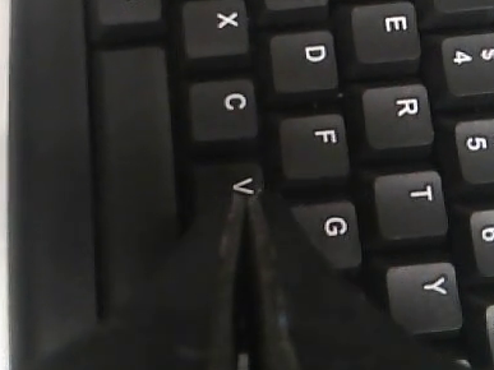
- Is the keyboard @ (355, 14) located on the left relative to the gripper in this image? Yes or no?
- No.
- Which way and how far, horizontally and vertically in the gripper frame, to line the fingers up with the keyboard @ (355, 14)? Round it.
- 3 cm right, 4 cm up.
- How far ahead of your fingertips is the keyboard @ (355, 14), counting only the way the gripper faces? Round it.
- 4 cm.
